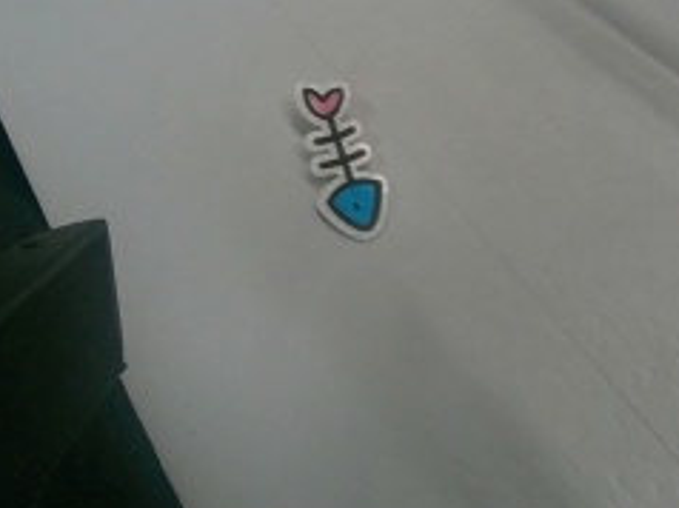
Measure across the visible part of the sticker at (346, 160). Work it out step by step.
Physical size ~ 1.8 cm
Opposite edges: (313, 166), (369, 156)
Size in pixels = sqrt((369 - 313)**2 + (166 - 156)**2) = 57 px
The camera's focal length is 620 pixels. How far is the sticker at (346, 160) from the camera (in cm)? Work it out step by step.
Depth = focal length * physical size / size in pixels = 620 * 1.8 / 57 = 19.6 cm
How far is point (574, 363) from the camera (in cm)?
16.6
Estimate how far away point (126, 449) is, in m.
0.17
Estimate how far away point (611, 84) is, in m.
0.21
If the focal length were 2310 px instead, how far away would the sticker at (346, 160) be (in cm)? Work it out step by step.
Depth = focal length * physical size / size in pixels = 2310 * 1.8 / 57 = 72.9 cm
